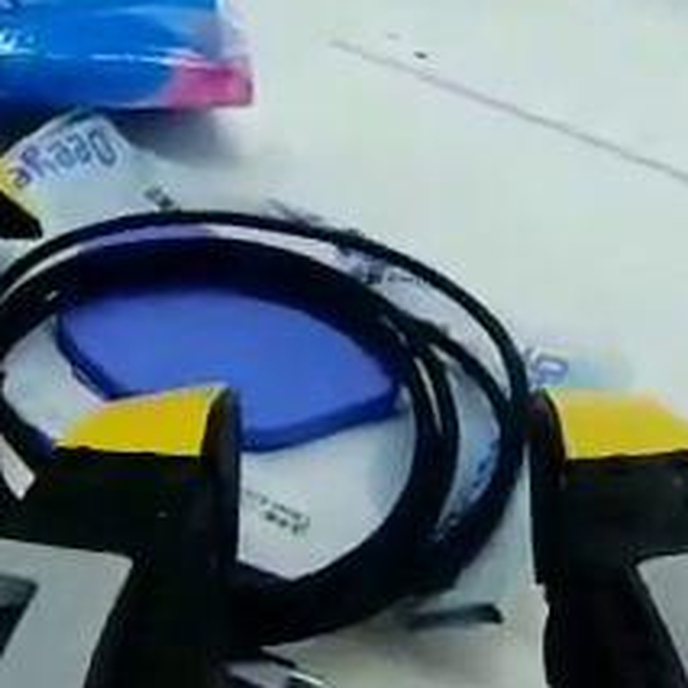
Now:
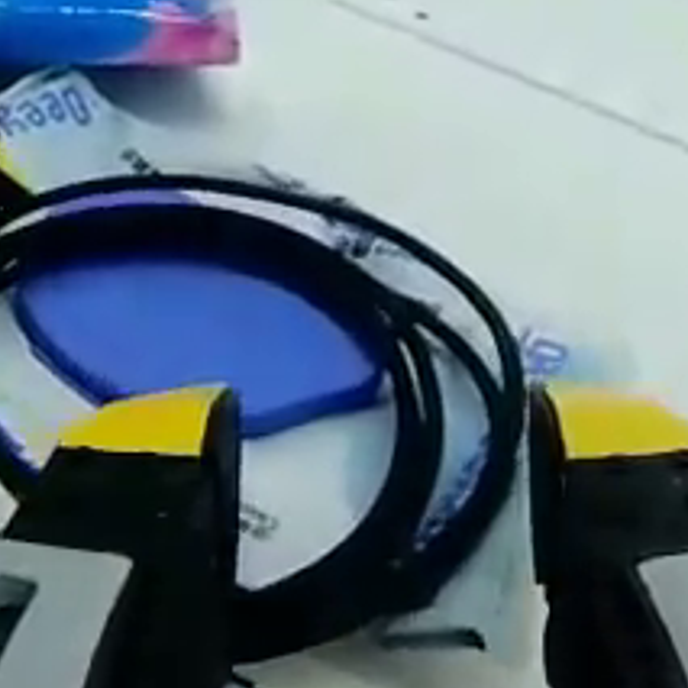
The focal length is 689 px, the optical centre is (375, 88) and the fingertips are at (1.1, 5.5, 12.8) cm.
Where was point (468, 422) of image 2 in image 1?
[480, 430]
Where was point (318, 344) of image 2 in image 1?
[339, 361]
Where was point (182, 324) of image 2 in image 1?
[214, 347]
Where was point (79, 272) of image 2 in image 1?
[111, 301]
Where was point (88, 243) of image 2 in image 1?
[118, 275]
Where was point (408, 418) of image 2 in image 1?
[426, 428]
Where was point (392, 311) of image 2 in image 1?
[407, 332]
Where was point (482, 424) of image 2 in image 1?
[493, 431]
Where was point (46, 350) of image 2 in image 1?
[88, 372]
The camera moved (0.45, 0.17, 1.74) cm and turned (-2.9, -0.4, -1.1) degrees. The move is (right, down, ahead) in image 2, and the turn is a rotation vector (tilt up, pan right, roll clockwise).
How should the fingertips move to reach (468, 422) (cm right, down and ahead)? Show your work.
In image 1: (480, 430)
Lens distortion: too large to triangulate
Estimated depth ~ 14.3 cm
Right of the camera ~ 2.1 cm
Down from the camera ~ 7.6 cm
From the fingertips = (right, down, depth) - fingertips = (2.1, 7.6, 14.3) - (1.1, 5.5, 12.8) = (1.0, 2.1, 1.5) cm
Between the fingers? no
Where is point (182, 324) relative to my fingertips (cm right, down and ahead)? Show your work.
In image 1: (214, 347)
Lens distortion: large, but it mostly cancels out here
With the camera's turn undone = (214, 347) rotated by (2.9, 0.4, 1.1) degrees = (217, 305)
Disparity in x = 217 - 182 = 35 px
Pixels from centre = 217 - 375 = -158 px
Depth = (focal length * move right - pixels from centre * move ahead) / disparity = (689 * 0.45 - (-158) * 1.74) / 35 = (310.05 - (-274.92)) / 35 = 584.97 / 35 = 16.7 cm
Right of the camera ~ -5.0 cm
Down from the camera ~ 6.2 cm
From the fingertips = (right, down, depth) - fingertips = (-5.0, 6.2, 16.7) - (1.1, 5.5, 12.8) = (-6.1, 0.7, 3.9) cm
Between the fingers? no
